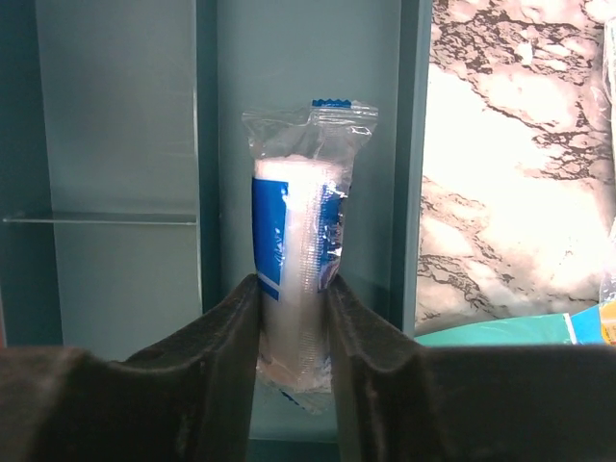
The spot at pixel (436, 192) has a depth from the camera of 6.1 inches.
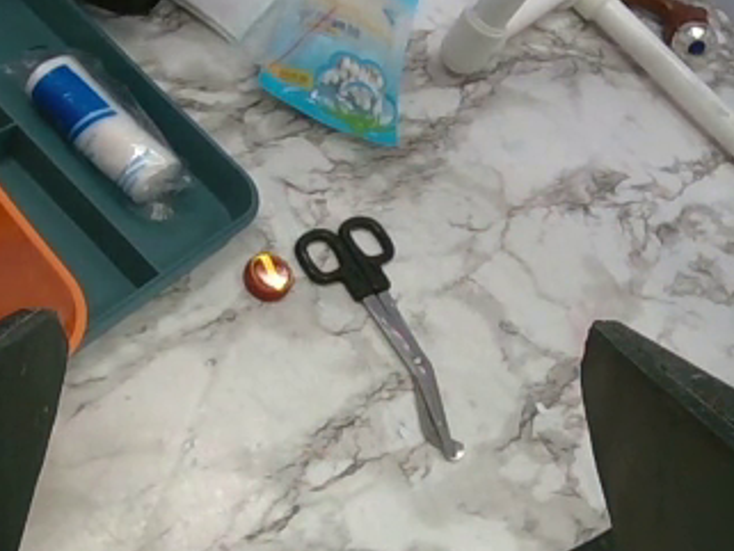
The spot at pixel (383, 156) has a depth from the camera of 22.1 inches.
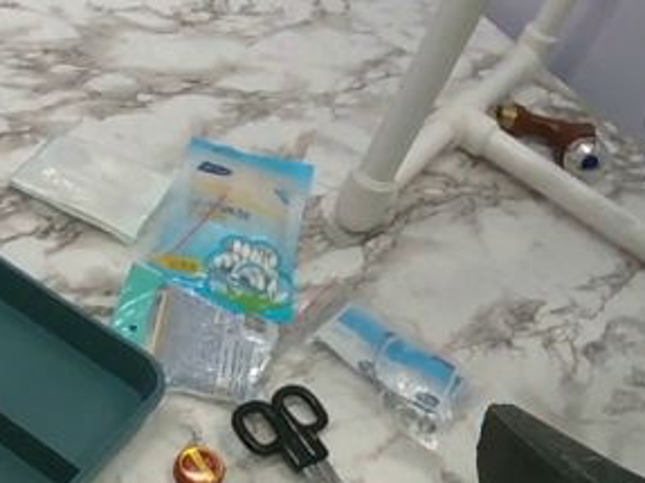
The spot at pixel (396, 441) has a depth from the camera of 20.2 inches.
